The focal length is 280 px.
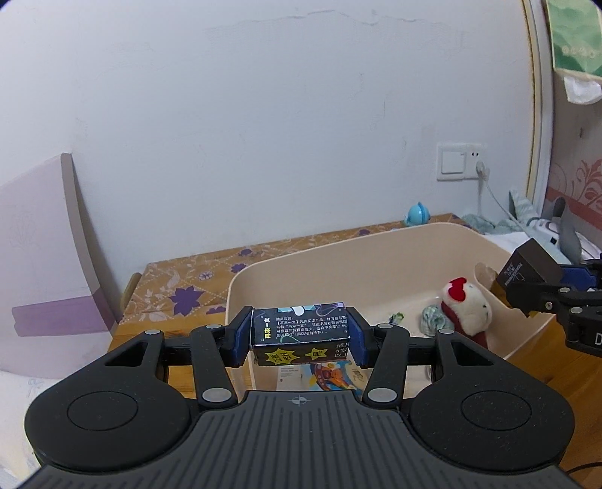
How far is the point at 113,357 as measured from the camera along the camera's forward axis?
7.1cm

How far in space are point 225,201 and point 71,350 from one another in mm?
537

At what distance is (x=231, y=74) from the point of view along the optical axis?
1.395ft

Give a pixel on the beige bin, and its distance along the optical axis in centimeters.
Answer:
(376,260), 33.3 centimeters

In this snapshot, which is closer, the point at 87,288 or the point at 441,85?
the point at 87,288

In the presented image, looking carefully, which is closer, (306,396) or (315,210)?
(306,396)

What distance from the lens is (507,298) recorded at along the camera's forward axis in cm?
15.3

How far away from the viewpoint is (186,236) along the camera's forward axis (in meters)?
0.552

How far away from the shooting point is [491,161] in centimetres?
59.5

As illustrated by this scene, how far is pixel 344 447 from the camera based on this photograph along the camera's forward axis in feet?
0.146

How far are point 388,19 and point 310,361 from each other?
1.994ft

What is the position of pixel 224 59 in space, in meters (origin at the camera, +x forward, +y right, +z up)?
(0.409, -0.133, 0.332)

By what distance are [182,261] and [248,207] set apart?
18.1cm

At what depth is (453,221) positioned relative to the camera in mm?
591

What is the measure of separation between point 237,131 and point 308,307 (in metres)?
0.431

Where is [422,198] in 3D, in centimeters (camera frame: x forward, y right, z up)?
(60.7, 28.7, 11.2)

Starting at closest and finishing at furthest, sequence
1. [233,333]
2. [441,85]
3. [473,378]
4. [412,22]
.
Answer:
[473,378], [233,333], [412,22], [441,85]

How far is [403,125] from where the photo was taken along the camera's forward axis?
0.523 m
